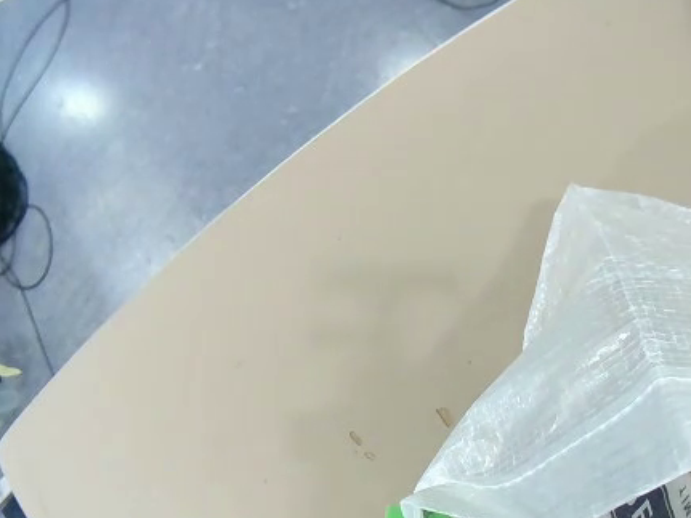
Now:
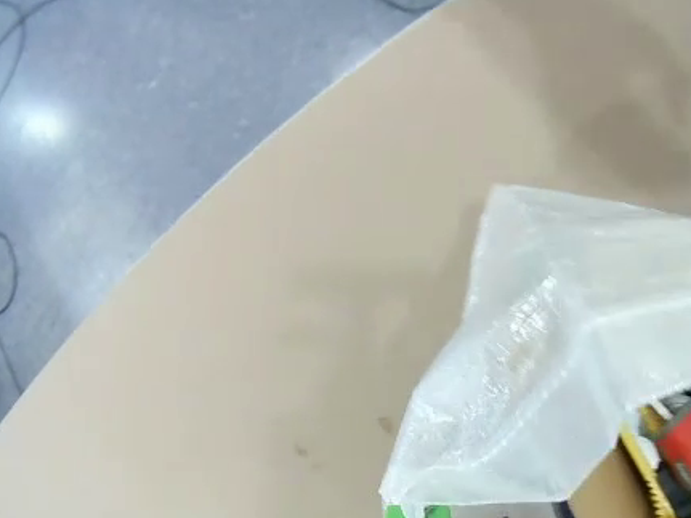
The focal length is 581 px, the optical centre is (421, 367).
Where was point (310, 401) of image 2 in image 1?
[362, 393]
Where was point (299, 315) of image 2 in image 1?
[356, 305]
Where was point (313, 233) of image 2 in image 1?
[375, 223]
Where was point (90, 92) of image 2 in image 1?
[135, 71]
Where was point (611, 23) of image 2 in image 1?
[681, 31]
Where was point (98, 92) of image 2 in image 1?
[143, 72]
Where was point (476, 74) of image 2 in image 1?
[547, 74]
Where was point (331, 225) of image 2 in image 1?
[393, 216]
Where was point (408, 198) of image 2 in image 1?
[473, 193]
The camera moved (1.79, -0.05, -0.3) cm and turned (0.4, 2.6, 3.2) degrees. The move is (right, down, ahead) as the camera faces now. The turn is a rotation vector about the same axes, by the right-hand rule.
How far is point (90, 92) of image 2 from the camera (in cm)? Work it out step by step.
In image 1: (135, 71)
Lens distortion: too large to triangulate
Depth by eye ≈ 123.9 cm
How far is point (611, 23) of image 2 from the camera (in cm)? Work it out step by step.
In image 1: (681, 31)
Lens distortion: too large to triangulate
Depth by eye ≈ 30.4 cm
